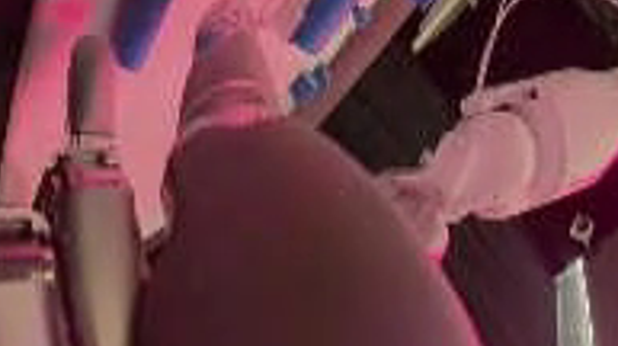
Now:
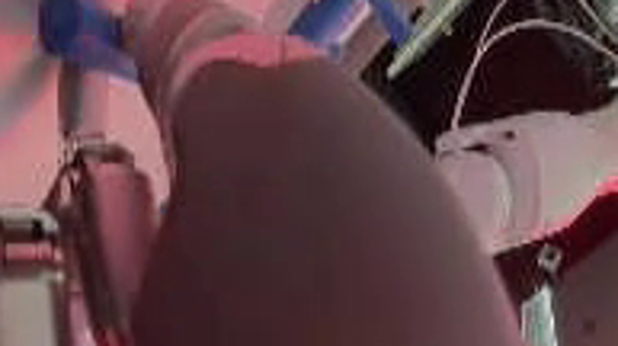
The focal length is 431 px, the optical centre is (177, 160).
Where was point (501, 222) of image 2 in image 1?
[526, 181]
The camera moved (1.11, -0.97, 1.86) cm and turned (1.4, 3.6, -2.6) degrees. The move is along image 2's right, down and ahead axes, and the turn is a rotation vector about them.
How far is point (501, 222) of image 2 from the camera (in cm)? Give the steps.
In image 1: (526, 181)
Lens distortion: too large to triangulate
Estimated depth ≈ 36.0 cm
